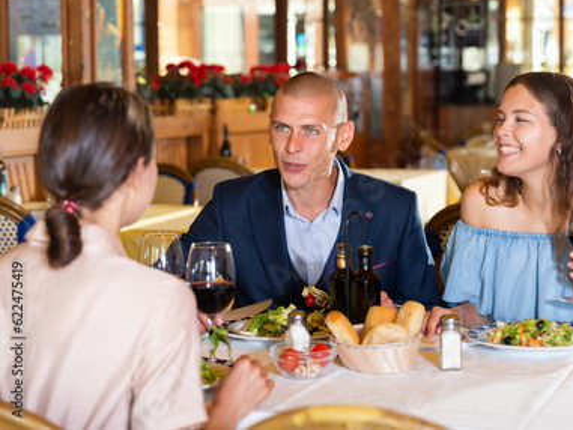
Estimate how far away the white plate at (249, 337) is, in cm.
211.1
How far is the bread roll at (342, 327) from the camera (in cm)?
193.7
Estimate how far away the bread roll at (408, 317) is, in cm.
198.7
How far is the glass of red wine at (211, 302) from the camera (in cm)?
196.3
